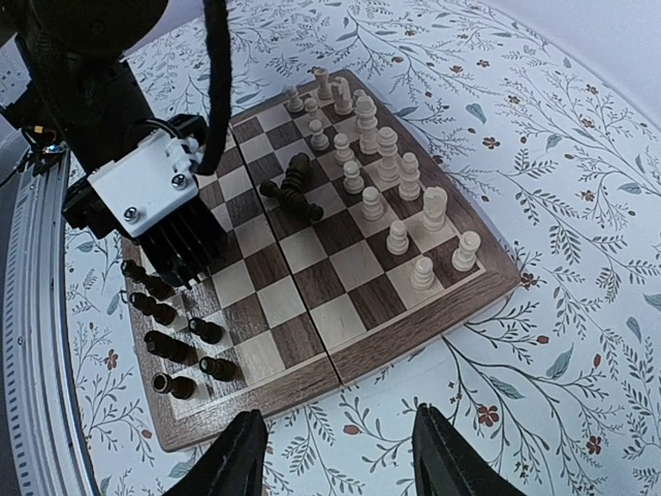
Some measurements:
Pixel (336, 301) sits 235 millimetres from the camera.
The image puts pixel (56, 192) at a depth of 405 millimetres.
Pixel (150, 473) lies at roughly 217 millimetres from the camera.
The camera is separated from pixel (331, 180) by 284 millimetres.
